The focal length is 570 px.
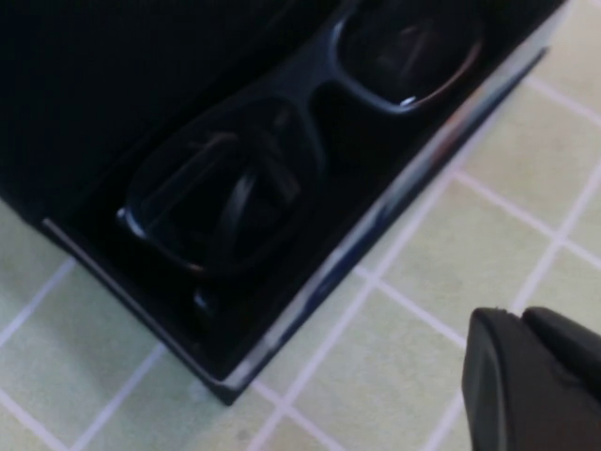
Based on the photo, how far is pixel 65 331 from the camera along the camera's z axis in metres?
0.18

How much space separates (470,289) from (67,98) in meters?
0.13

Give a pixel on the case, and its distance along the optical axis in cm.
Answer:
(376, 225), 16.9 cm

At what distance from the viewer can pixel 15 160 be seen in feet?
0.47

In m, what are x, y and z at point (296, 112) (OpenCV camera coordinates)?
(0.000, -0.033, 0.156)

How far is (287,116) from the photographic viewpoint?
15.6cm

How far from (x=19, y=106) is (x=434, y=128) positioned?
0.344ft

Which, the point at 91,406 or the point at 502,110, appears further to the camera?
the point at 502,110

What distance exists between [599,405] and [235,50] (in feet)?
0.42

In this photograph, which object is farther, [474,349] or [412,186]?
[412,186]

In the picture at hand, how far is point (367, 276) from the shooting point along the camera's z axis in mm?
179

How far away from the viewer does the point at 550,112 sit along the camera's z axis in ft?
0.64

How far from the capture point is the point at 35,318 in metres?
0.18

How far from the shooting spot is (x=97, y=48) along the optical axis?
0.461 ft

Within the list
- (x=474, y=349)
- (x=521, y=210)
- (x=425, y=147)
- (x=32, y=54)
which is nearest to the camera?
(x=474, y=349)

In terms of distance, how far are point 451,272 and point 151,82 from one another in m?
0.10

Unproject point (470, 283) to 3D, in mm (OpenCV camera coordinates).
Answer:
(54, 15, 177)

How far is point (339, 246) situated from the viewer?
0.475 feet
